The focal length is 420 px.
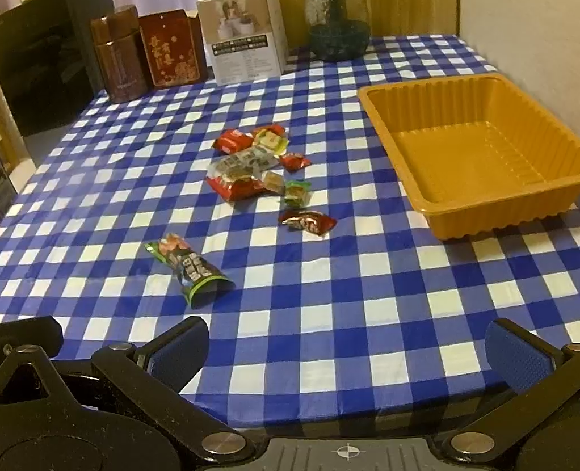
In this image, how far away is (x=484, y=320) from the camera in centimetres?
31.7

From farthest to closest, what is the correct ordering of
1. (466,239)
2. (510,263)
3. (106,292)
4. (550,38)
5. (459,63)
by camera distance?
(459,63) → (550,38) → (106,292) → (466,239) → (510,263)

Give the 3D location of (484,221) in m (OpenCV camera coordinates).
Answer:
(0.181, -0.012, 0.367)

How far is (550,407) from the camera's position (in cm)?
6.0

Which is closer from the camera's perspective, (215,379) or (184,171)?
(215,379)

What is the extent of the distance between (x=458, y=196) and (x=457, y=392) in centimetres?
23.6

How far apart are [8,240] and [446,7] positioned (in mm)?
964

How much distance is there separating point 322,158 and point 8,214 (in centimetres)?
51.4

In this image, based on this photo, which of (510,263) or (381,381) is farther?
(510,263)

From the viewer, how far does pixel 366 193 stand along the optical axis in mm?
469

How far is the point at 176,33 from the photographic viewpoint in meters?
0.76

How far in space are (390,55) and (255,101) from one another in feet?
0.98

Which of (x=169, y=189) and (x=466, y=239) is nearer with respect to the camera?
(x=466, y=239)

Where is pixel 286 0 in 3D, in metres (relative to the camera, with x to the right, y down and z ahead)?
(-0.021, -0.499, 0.809)

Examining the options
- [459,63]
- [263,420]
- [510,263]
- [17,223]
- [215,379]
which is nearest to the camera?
[263,420]

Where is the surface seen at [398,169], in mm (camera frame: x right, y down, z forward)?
(101, -62, 386)

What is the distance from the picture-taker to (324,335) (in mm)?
342

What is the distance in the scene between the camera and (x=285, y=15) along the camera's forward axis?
32.79 inches

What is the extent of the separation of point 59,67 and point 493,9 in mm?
1055

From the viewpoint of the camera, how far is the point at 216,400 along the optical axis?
311 mm

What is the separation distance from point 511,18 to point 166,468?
0.77 m

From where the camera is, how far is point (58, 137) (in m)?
1.09

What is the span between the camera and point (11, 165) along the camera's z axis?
5.244 ft
